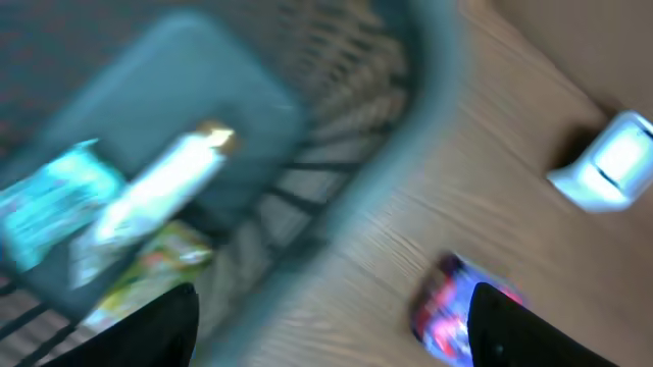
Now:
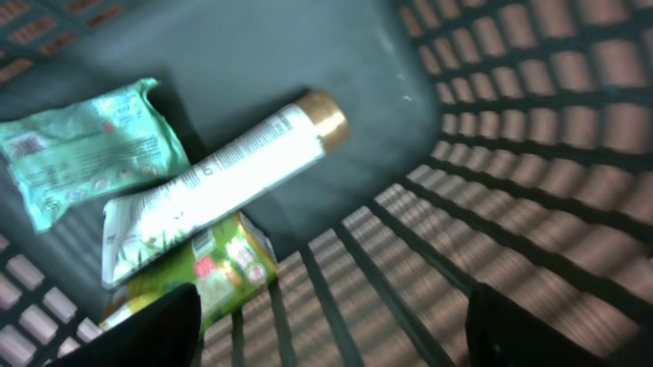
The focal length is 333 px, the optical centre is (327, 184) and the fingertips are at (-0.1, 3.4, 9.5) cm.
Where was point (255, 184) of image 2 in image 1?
[177, 193]
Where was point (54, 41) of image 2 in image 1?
[19, 130]
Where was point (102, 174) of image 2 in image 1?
[70, 212]
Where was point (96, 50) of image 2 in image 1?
[51, 130]
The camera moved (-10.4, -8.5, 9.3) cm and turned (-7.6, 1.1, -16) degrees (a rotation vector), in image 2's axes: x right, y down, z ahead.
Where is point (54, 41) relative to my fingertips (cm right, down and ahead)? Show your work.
Match in image 1: (19, 130)
Lens distortion: small
Corrected for the turn = (19, 130) rotated by (7.6, -1.1, 16) degrees = (26, -8)
Parallax in y = -8 - 41 = -49 px
Pixels from centre = -8 - 184 = -192 px
Depth = (focal length * move down - pixels from centre * move ahead) / parallax = (333 * (-8.5) - (-192) * 9.3) / (-49) = (-2830.5 - (-1785.6)) / (-49) = -1044.9 / (-49) = 21.3 cm
Right of the camera: about -17.7 cm
Down from the camera: about -9.3 cm
From the fingertips = (right, down, depth) - fingertips = (-17.7, -9.3, 21.3) - (-0.1, 3.4, 9.5) = (-17.6, -12.7, 11.8) cm
Between the fingers? no
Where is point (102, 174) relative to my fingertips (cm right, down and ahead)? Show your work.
Match in image 1: (70, 212)
Lens distortion: small
Corrected for the turn = (70, 212) rotated by (7.6, -1.1, 16) degrees = (65, 94)
Parallax in y = 94 - 174 = -80 px
Pixels from centre = 94 - 184 = -90 px
Depth = (focal length * move down - pixels from centre * move ahead) / parallax = (333 * (-8.5) - (-90) * 9.3) / (-80) = (-2830.5 - (-837)) / (-80) = -1993.5 / (-80) = 24.9 cm
Right of the camera: about -17.0 cm
Down from the camera: about -0.7 cm
From the fingertips = (right, down, depth) - fingertips = (-17.0, -0.7, 24.9) - (-0.1, 3.4, 9.5) = (-16.9, -4.1, 15.4) cm
Between the fingers? no
